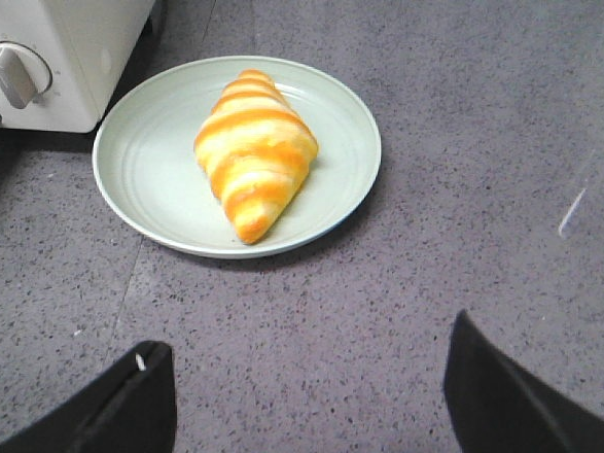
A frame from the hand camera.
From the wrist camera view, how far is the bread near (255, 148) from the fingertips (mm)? Close to 224 millimeters.
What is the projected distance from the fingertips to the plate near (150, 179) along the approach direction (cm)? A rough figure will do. Around 25 centimeters forward.
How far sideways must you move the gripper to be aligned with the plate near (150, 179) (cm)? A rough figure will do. Best guess: 11 centimeters left.
